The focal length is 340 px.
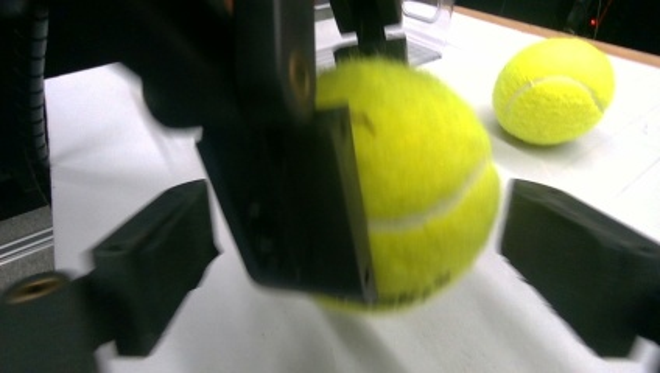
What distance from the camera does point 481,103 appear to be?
0.912ft

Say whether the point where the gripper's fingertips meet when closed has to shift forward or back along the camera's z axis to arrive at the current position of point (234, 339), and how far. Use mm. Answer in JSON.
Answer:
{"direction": "forward", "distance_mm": 23}

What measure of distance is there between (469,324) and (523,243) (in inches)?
2.10

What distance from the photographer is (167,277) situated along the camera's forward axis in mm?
82

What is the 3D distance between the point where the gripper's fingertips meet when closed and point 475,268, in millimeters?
83

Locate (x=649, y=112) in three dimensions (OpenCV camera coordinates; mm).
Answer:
(249, -57, 262)

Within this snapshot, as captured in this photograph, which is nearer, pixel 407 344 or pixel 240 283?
pixel 407 344

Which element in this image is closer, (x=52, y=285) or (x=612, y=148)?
(x=52, y=285)

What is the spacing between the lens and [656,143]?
0.231m

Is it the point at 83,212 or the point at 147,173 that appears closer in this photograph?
the point at 83,212

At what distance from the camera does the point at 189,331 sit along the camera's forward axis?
0.138 m

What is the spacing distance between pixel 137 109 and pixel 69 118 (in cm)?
5.1

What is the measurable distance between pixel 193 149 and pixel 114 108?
0.342ft

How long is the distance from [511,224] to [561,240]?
1.8cm

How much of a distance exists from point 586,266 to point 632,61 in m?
0.381

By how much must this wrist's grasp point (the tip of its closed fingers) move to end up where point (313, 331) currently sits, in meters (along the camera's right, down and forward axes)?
(-0.015, 0.053, 0.026)

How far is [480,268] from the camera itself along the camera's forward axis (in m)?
0.159

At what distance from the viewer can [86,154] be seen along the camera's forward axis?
0.757 feet

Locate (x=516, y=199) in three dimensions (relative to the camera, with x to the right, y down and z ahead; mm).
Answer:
(57, 4, 104)

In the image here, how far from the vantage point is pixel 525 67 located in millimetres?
204

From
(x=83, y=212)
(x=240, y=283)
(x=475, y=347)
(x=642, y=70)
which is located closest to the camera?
(x=475, y=347)

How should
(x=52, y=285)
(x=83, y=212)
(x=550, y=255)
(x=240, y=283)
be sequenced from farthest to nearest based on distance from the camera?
(x=83, y=212), (x=240, y=283), (x=550, y=255), (x=52, y=285)

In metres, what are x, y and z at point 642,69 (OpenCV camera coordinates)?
(0.300, -0.112, 0.323)

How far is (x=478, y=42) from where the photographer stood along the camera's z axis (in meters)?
0.385

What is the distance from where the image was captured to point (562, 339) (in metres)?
0.134

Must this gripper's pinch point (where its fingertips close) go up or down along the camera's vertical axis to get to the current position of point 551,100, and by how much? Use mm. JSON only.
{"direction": "up", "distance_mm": 56}

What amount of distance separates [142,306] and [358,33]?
8.7cm
